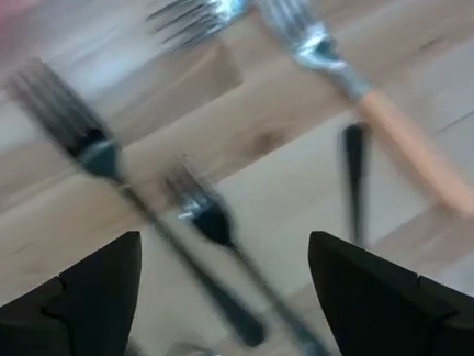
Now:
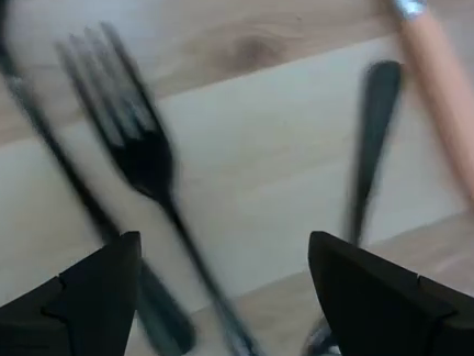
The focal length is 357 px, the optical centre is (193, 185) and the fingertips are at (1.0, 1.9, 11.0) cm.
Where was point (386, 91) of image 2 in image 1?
[355, 143]
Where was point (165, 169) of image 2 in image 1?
[227, 225]
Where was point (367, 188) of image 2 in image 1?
[357, 205]
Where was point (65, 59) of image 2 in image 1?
[162, 175]
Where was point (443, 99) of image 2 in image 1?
[394, 139]
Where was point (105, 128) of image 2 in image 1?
[188, 209]
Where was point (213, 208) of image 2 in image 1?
[261, 242]
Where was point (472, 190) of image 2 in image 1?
[431, 193]
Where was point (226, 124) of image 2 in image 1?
[259, 189]
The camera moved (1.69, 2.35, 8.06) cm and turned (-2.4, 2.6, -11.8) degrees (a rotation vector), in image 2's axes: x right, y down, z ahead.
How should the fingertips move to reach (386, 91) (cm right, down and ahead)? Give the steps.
Match in image 1: (355, 143)
Lens distortion: small
With the camera's turn undone = (355, 143) rotated by (2.4, -2.6, 11.8) degrees = (343, 161)
Disparity in y = 161 - 91 = 70 px
Pixels from centre = 161 - 185 = -24 px
Depth = (focal length × move down - pixels from centre × move ahead) / disparity = (357 × 2.35 - (-24) × 8.06) / 70 = (838.95 - (-193.44)) / 70 = 1032.39 / 70 = 14.7 cm
Right of the camera ≈ 8.1 cm
Down from the camera ≈ -3.9 cm
From the fingertips = (right, down, depth) - fingertips = (8.1, -3.9, 14.7) - (1.0, 1.9, 11.0) = (7.1, -5.8, 3.7) cm
Would the fingertips close on that exact spot? no
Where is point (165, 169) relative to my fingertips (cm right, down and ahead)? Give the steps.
Match in image 1: (227, 225)
Lens distortion: small
With the camera's turn undone = (227, 225) rotated by (2.4, -2.6, 11.8) degrees = (203, 214)
Disparity in y = 214 - 169 = 45 px
Pixels from centre = 214 - 185 = 29 px
Depth = (focal length × move down - pixels from centre × move ahead) / disparity = (357 × 2.35 - 29 × 8.06) / 45 = (838.95 - 233.74) / 45 = 605.21 / 45 = 13.4 cm
Right of the camera = (x - centre x) × depth / focal length = (165 - 193) × 13.4 / 357 = -1.1 cm
Down from the camera = (y - centre y) × depth / focal length = (169 - 185) × 13.4 / 357 = -0.6 cm
From the fingertips = (right, down, depth) - fingertips = (-1.1, -0.6, 13.4) - (1.0, 1.9, 11.0) = (-2.1, -2.5, 2.4) cm
Would the fingertips close on that exact spot? no
